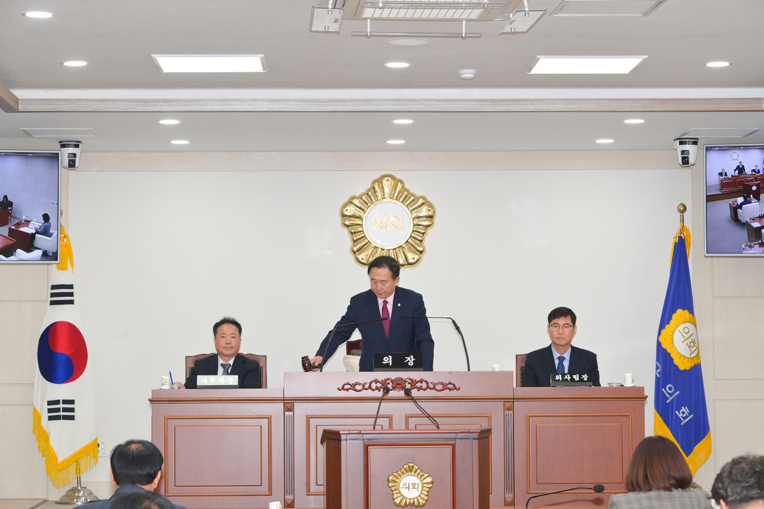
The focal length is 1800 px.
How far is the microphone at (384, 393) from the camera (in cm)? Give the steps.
Edges: (388, 387), (373, 428)
Real size across the line of sight ≈ 22.7 cm
Apparent size = √((388 − 373)² + (428 − 387)²) = 44 px
Distance = focal length × real size / apparent size = 1800 × 22.7 / 44 = 928.6 cm
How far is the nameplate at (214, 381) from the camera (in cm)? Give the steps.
Edges: (196, 382), (238, 381)
Real size across the line of sight ≈ 25.0 cm
Apparent size = √((238 − 196)² + (382 − 381)²) = 42 px
Distance = focal length × real size / apparent size = 1800 × 25.0 / 42 = 1071.4 cm
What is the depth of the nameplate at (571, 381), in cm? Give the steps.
Edges: (550, 381), (592, 381)
Real size across the line of sight ≈ 25.3 cm
Apparent size = 592 − 550 = 42 px
Distance = focal length × real size / apparent size = 1800 × 25.3 / 42 = 1084.3 cm
